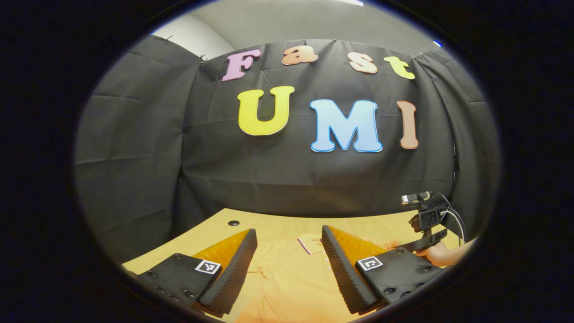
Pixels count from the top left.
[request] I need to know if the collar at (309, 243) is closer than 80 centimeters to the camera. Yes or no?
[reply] Yes
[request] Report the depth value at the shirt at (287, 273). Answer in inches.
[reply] 11.5 inches
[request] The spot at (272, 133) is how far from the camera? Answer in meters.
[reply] 0.712 meters
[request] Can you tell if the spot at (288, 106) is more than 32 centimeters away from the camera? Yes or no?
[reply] Yes
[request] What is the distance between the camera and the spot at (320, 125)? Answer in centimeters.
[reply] 65.6 centimeters
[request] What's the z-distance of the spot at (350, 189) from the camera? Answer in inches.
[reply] 26.2 inches
